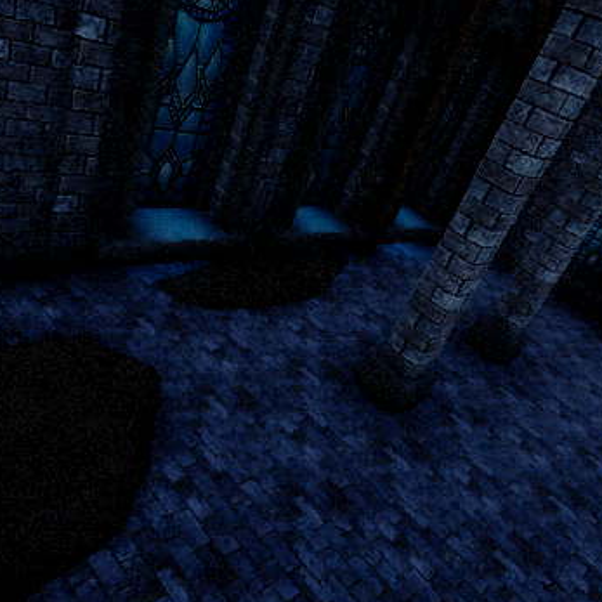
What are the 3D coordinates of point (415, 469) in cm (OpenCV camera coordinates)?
(128, 190, 621)

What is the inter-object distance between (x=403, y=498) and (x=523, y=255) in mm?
9397

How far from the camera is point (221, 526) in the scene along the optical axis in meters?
4.68

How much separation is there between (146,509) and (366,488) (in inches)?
89.3

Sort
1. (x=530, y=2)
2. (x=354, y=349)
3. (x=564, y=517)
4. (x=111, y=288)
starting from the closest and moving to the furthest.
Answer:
(x=564, y=517), (x=111, y=288), (x=354, y=349), (x=530, y=2)

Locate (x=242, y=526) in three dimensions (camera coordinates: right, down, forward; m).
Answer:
(-0.51, 1.97, 4.76)

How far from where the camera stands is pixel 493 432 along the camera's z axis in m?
7.39

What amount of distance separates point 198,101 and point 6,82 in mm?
2607

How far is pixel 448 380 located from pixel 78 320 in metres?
5.14

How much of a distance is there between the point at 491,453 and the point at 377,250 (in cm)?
569

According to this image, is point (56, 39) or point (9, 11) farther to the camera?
point (56, 39)

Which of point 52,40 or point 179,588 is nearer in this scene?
point 179,588

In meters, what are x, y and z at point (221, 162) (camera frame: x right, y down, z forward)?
(-1.17, -2.01, 8.15)

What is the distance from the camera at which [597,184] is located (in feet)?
25.8

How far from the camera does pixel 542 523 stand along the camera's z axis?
6178mm

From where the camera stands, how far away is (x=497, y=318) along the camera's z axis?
9.07 meters

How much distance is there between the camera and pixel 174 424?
5504 millimetres

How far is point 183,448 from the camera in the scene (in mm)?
5274

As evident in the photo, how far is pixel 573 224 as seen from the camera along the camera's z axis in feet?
26.7

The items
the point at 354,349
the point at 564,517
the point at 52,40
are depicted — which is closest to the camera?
the point at 52,40

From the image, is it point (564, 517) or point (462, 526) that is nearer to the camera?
point (462, 526)

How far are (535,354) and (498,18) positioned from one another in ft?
19.7

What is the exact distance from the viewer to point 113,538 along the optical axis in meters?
4.25
